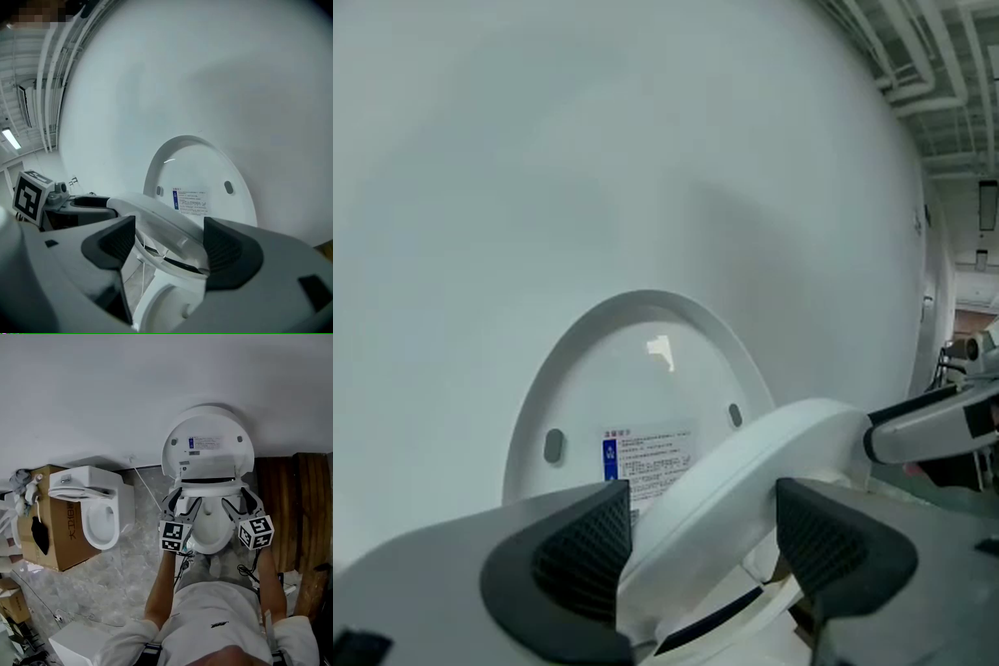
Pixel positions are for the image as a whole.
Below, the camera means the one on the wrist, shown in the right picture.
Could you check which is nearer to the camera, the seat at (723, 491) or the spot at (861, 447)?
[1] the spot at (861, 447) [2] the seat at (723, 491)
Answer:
2
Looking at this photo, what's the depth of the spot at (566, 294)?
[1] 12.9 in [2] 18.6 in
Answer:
1
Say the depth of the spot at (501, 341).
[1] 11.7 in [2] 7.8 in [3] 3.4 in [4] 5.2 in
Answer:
1
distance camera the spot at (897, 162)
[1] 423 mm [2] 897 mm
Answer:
2
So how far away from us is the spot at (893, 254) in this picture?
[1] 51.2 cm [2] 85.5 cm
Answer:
2
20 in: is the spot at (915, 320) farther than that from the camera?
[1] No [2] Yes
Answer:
2
